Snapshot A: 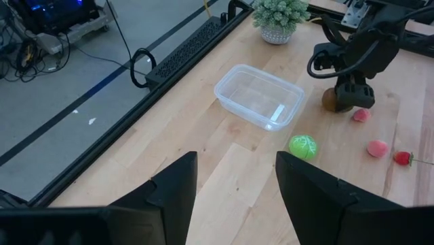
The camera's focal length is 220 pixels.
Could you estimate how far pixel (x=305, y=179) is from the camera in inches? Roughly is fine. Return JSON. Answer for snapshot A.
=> {"result_in": 3}
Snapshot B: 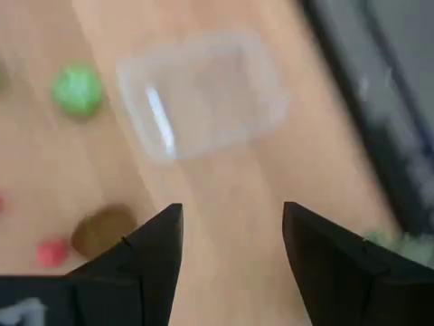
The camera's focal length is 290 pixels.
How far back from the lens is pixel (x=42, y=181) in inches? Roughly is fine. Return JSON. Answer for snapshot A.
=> {"result_in": 50}
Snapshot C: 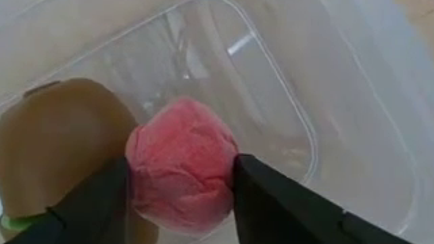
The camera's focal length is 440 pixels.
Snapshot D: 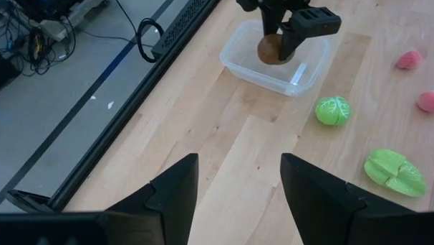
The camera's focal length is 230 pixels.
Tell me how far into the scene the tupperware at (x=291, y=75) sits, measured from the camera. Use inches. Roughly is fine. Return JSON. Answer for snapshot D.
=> {"result_in": 17}
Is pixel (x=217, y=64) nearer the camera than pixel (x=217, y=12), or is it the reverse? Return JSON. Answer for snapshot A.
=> {"result": "pixel (x=217, y=64)"}
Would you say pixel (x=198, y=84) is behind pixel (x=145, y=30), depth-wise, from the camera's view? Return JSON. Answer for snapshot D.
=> {"result": false}
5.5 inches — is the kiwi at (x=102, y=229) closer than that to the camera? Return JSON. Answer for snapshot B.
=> {"result": false}
